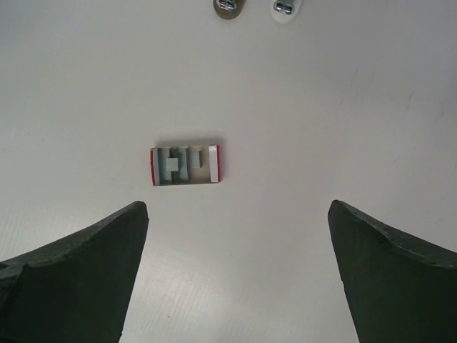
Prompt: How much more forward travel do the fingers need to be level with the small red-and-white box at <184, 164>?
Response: 11.7 centimetres

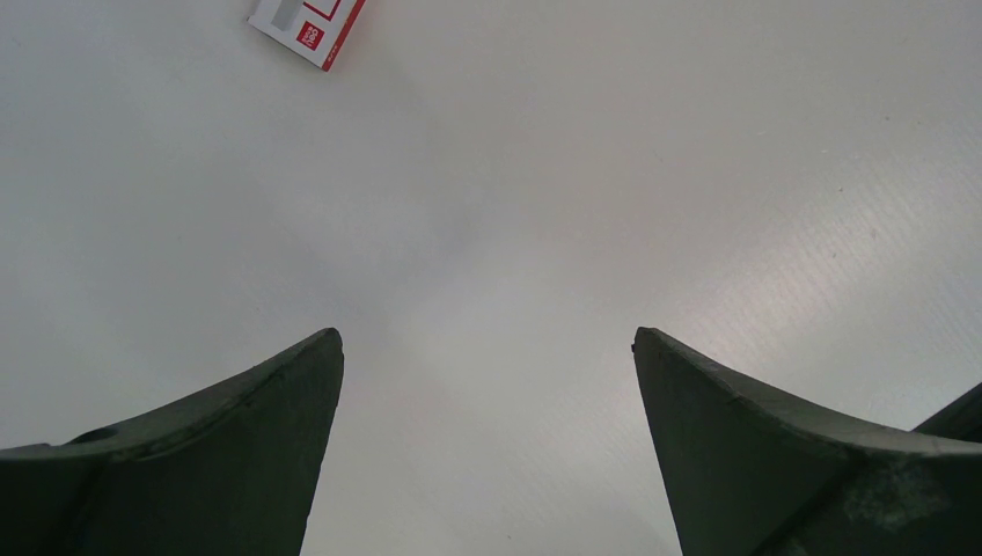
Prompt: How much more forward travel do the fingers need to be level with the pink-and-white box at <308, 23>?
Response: 15.5 centimetres

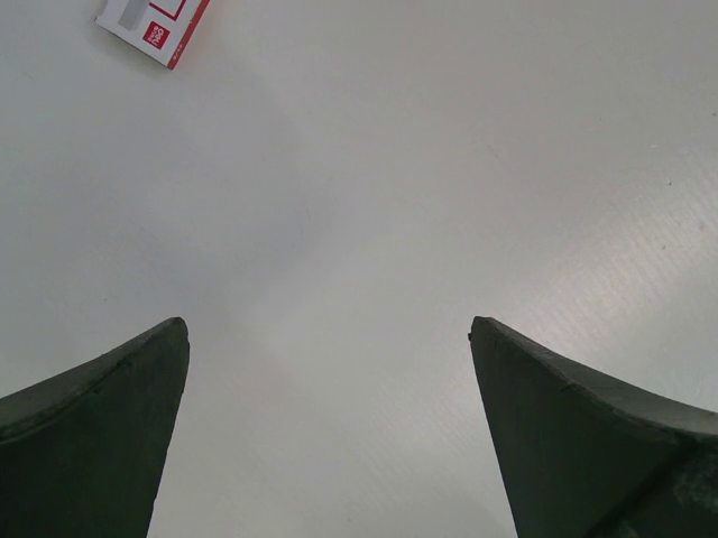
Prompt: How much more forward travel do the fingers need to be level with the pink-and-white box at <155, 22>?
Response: 15.5 centimetres

